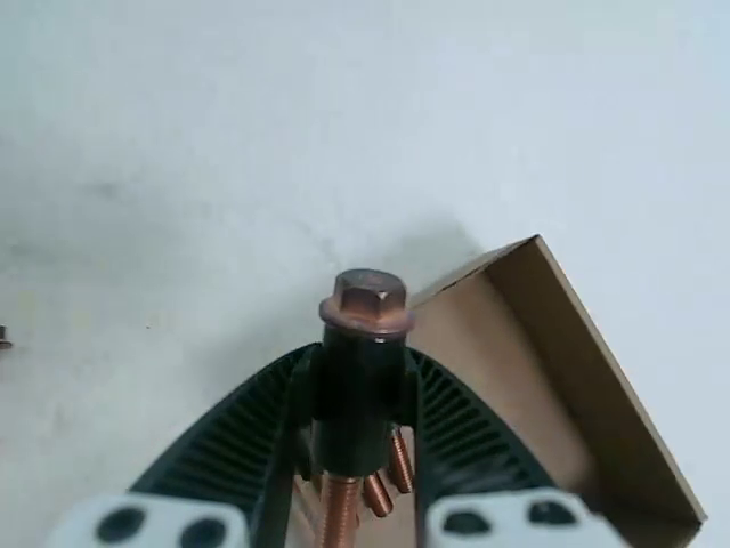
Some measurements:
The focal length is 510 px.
1. what depth is the spot at column 568, row 532 at
Reply in plain English.
0.073 meters, roughly.
2. Depth of the spot at column 508, row 220 from the viewer? Reply in plain English.
Maybe 0.287 meters.
3. Tell me if the spot at column 34, row 172 is beyond 0.11 meters from the camera.
Yes
